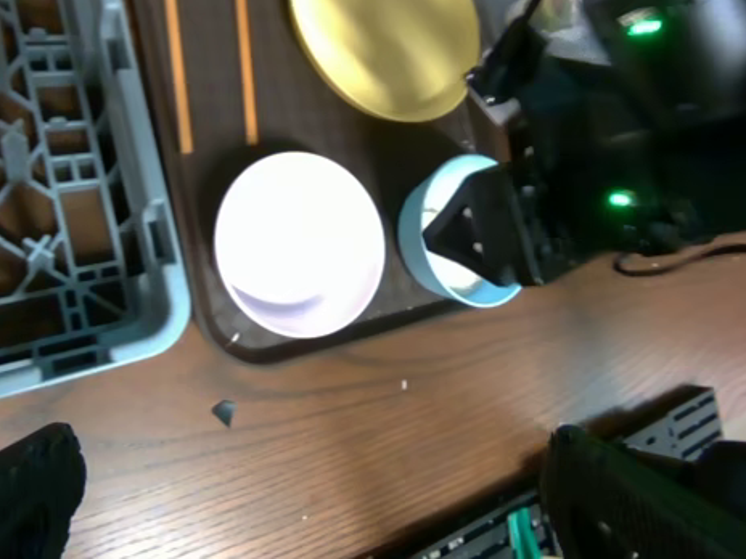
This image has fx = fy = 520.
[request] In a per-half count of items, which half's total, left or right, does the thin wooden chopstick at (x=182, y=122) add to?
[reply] Left
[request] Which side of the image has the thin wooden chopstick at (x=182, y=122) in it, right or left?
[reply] Left
